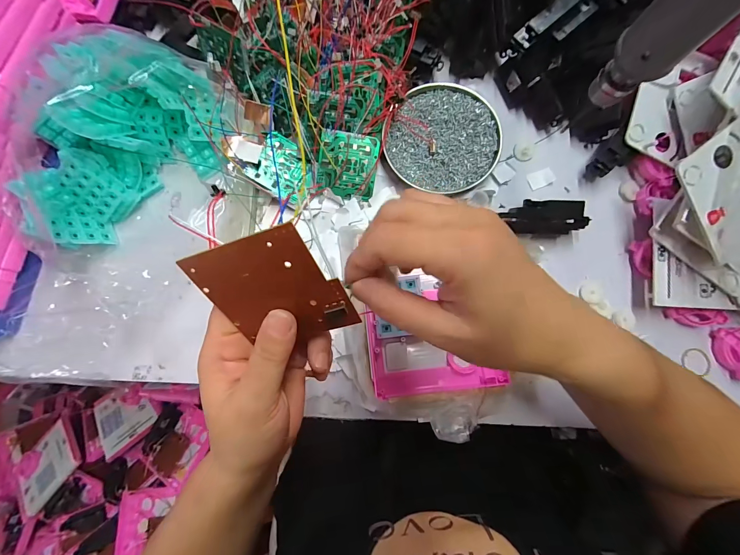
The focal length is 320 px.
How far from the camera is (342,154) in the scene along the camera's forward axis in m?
0.374

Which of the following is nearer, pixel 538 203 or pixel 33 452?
pixel 538 203

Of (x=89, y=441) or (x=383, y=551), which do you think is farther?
(x=89, y=441)

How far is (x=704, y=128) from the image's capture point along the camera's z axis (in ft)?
1.100

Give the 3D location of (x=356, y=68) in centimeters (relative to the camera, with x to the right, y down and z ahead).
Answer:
(-1.5, -22.7, 35.0)

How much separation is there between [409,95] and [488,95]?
104 mm

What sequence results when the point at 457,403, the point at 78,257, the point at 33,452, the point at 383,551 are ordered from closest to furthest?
the point at 383,551, the point at 457,403, the point at 78,257, the point at 33,452

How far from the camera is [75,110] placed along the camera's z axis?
0.315 meters

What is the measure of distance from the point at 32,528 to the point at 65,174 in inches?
36.17

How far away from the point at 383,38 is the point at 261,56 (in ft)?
0.457

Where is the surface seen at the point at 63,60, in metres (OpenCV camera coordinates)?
(-0.299, -0.212, 0.314)

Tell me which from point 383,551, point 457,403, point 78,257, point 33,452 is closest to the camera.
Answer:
point 383,551

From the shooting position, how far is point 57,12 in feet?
1.144

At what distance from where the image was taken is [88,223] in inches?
14.07

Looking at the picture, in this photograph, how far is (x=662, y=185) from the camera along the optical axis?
36.2 cm

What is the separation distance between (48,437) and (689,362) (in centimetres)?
117.0

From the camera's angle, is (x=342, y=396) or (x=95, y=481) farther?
(x=95, y=481)

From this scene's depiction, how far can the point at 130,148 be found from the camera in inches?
13.37

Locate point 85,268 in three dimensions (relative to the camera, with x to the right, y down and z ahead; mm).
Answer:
(-319, -10, 360)

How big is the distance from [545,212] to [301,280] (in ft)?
1.012

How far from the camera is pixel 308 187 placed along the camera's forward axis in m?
0.381

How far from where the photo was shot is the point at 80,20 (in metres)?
0.368

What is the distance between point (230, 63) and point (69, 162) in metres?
0.199
